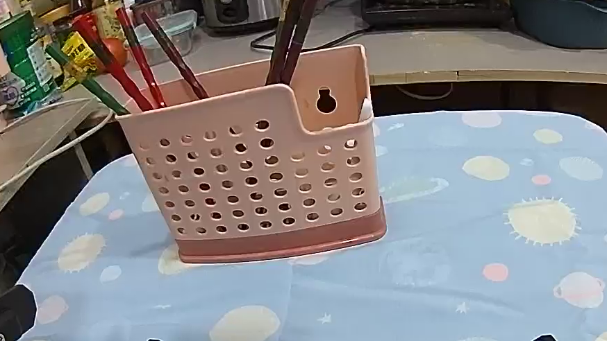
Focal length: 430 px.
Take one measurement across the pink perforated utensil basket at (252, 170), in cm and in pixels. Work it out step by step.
Physical size ≈ 15.9 cm
Edge pixels: (238, 65), (271, 258)
Apparent size = √((271 - 238)² + (258 - 65)²) = 196 px
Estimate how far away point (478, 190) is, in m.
0.386
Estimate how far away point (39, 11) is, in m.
0.803
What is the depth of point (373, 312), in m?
0.294
